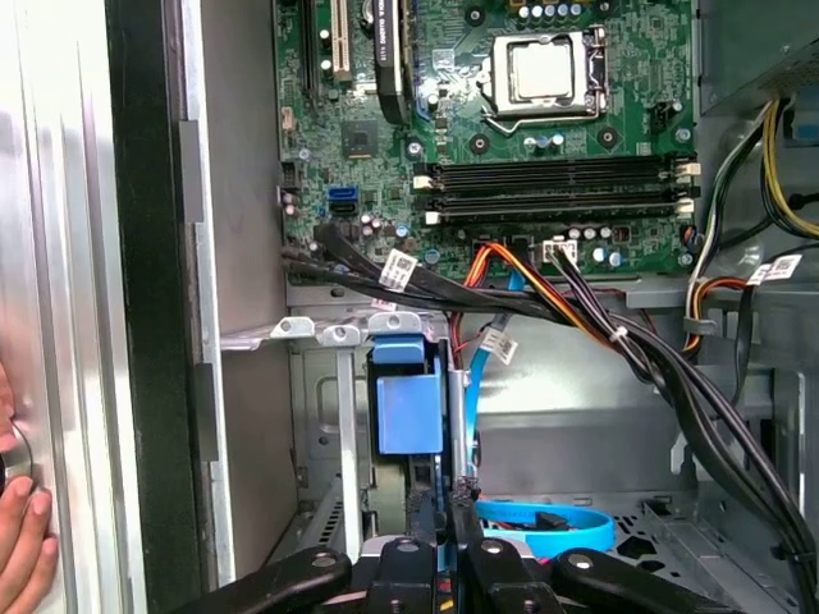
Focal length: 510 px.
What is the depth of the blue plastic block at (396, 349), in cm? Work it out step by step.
True size ~ 1.6 cm
Edges: (374, 349), (424, 349)
Size in pixels = 424 - 374 = 50 px
Distance = focal length * true size / size in pixels = 510 * 1.6 / 50 = 16.3 cm
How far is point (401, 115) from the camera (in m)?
0.262
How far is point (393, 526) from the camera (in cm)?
17.6
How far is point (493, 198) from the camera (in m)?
0.291
